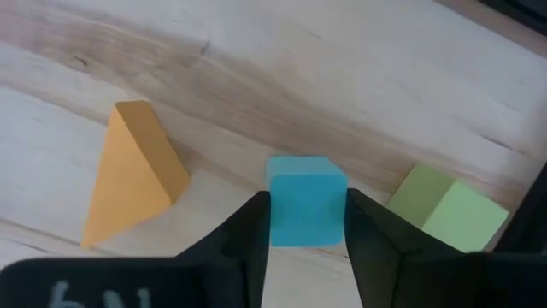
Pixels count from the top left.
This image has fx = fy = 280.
### If you cut the photo vertically between the orange wedge block at (143, 178) and the light-blue cube at (306, 180), would the light-blue cube at (306, 180) be on the left-hand piece? Answer in JSON.
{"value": "no"}

### To place a caption next to the yellow-green block at (439, 204) outside the gap between the yellow-green block at (439, 204) and the gripper, should it sit to the right or left of the yellow-green block at (439, 204)? Answer in JSON.
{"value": "right"}

### Would moving the gripper left in the camera's view bring it closer to the yellow-green block at (439, 204)? Answer in JSON.
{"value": "no"}

### In this photo, which way should my eyes move to go from the light-blue cube at (306, 180) to the orange wedge block at (143, 178), left or right? Answer in JSON.
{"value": "left"}

